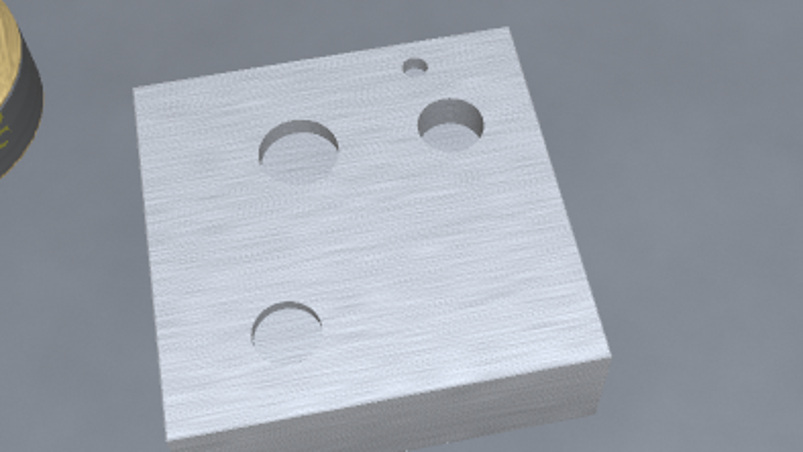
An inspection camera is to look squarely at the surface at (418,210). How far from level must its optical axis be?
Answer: 90°
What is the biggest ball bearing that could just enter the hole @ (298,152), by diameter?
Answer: 1 inch
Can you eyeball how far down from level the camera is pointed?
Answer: 58°
